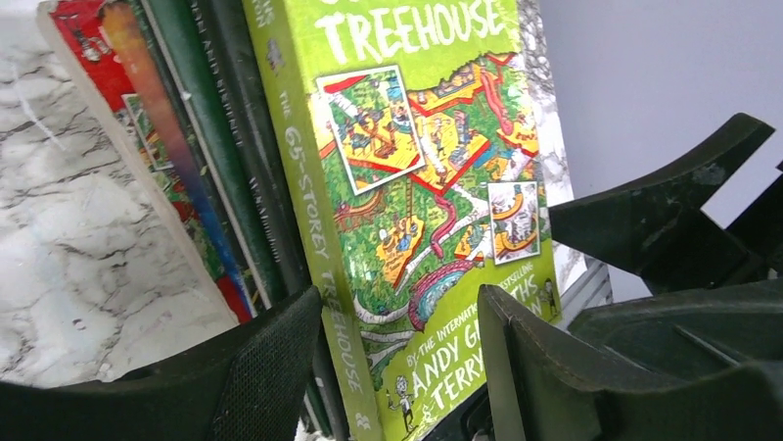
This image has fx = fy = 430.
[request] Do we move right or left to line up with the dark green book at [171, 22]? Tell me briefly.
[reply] Left, as far as I can tell.
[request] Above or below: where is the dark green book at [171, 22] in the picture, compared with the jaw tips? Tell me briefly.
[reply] In the picture, the dark green book at [171, 22] is above the jaw tips.
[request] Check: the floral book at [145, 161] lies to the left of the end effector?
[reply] Yes.
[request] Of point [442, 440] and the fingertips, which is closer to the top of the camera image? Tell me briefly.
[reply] The fingertips are closer to the top edge than point [442, 440].
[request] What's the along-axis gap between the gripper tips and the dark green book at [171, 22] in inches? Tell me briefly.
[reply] About 2.4 in along the axis.
